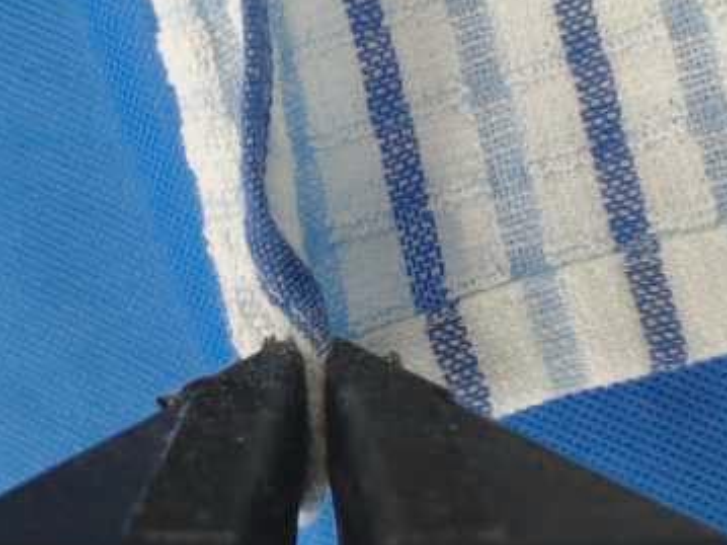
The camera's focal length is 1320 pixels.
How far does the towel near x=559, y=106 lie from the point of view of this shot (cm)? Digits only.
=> 19.2
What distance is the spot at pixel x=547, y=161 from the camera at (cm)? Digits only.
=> 19.2
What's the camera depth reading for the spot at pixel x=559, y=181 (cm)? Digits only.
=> 19.2
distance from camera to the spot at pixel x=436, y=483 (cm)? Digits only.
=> 9.9
